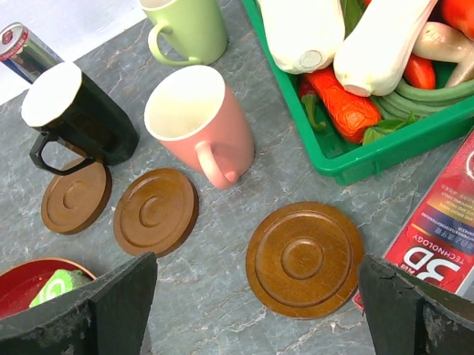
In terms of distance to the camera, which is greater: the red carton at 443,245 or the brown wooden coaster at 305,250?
the brown wooden coaster

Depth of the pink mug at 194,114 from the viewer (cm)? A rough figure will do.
36 cm

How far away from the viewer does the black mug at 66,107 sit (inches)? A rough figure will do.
14 in

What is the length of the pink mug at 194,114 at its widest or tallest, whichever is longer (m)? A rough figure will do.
0.12 m

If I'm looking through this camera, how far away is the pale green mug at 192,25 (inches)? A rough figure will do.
16 in

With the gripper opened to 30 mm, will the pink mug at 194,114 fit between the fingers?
no

